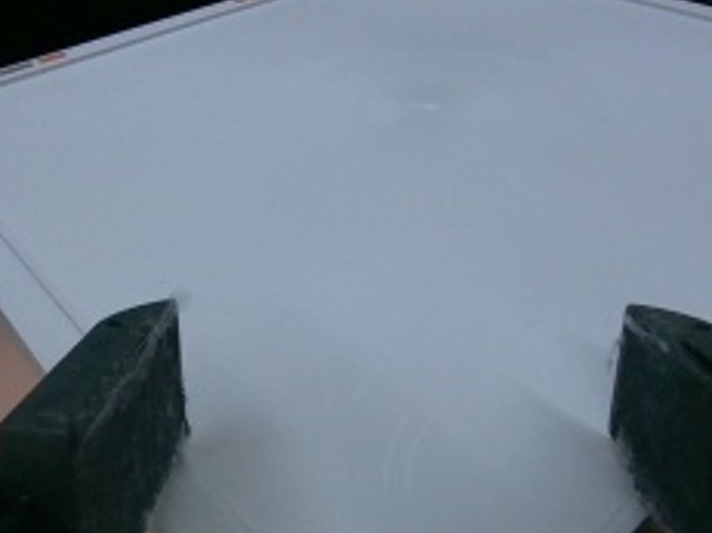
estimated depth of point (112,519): 7.0 centimeters
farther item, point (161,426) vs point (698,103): point (698,103)
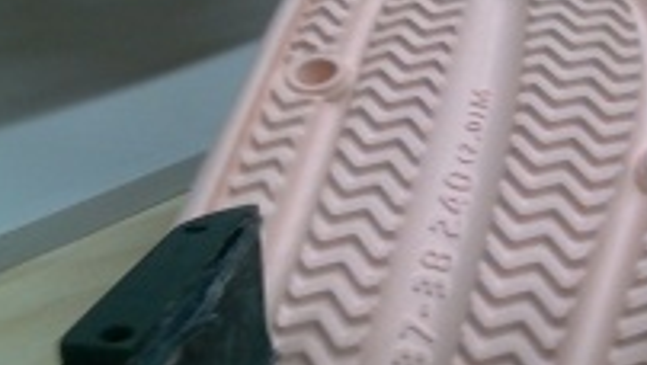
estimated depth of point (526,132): 12.3 centimeters
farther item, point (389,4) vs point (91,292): point (91,292)
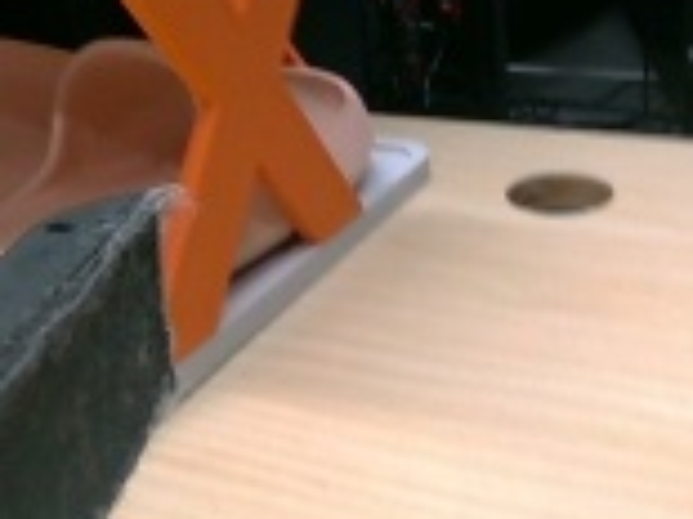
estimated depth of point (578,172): 46.3 centimeters
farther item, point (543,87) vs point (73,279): point (543,87)
